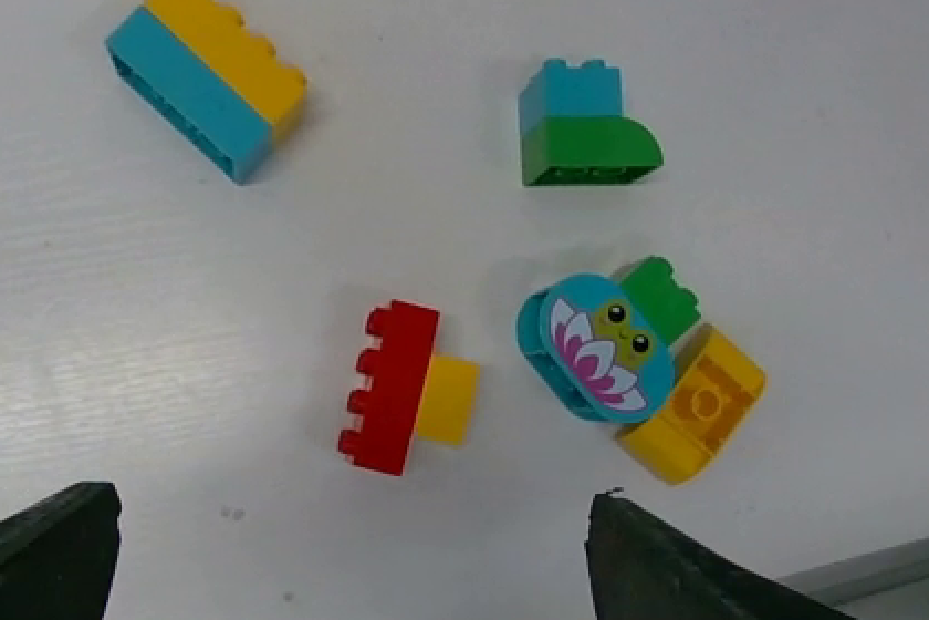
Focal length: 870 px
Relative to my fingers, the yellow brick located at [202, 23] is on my left.
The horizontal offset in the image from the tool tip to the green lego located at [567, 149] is 7.5 centimeters to the right.
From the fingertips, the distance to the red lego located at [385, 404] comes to 17.5 centimeters.
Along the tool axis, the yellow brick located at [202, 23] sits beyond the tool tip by 22.4 centimeters.
